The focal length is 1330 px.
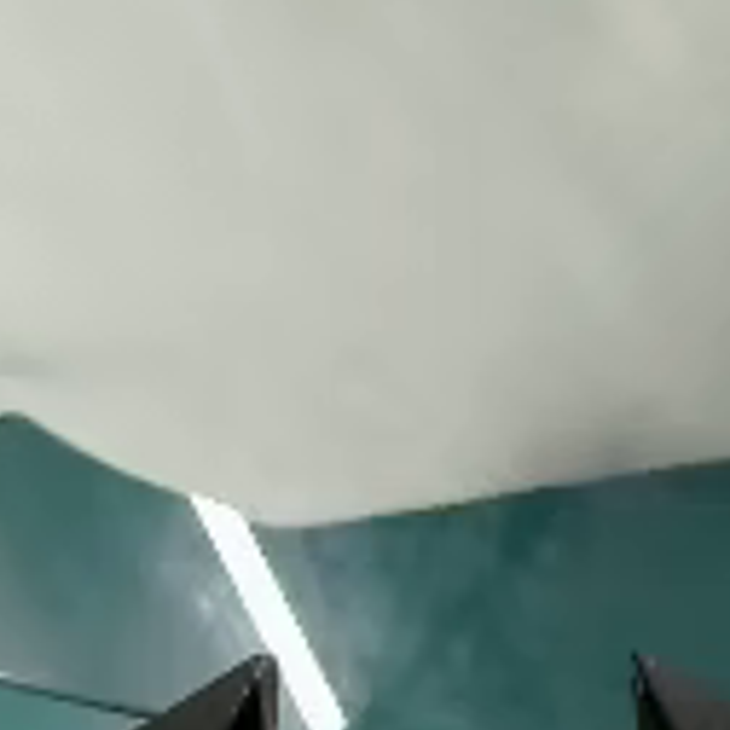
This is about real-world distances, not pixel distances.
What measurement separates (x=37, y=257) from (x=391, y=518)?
0.272 feet

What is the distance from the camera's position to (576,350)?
207mm

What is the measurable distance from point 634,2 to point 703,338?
0.162 feet

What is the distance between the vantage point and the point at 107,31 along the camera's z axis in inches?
8.53

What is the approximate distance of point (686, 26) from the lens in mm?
170

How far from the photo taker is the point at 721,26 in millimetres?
168

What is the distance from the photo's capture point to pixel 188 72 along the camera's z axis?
214 millimetres

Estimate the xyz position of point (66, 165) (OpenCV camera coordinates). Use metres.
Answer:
(-0.052, -0.035, 0.238)

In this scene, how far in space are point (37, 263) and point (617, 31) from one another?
12.5 centimetres

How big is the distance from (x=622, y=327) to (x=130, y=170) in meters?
0.089

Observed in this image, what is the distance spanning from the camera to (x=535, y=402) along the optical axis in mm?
217

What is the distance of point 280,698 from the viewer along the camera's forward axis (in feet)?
1.010

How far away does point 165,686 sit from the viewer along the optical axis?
12.87 inches

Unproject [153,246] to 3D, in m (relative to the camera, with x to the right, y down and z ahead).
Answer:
(-0.037, -0.021, 0.239)

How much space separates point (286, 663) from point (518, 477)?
0.313ft

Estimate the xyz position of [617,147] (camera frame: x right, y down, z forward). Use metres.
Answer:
(0.034, -0.029, 0.184)

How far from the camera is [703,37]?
17.0cm

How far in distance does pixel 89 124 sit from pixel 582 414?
96mm
